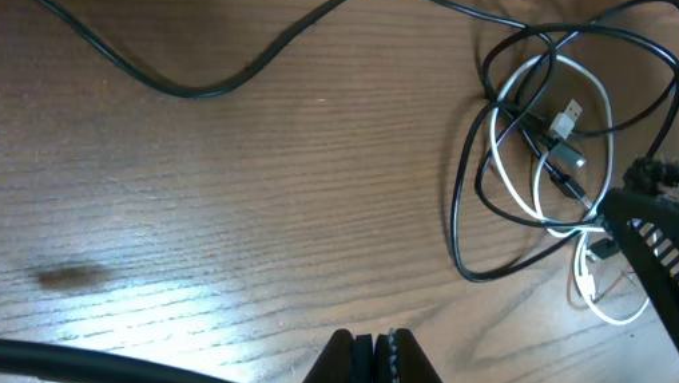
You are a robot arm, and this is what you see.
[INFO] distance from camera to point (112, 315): 18.8 centimetres
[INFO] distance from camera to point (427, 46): 23.8 centimetres
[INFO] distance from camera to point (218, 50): 19.3 centimetres
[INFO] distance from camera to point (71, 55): 17.1 centimetres
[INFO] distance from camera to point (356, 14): 21.8 centimetres
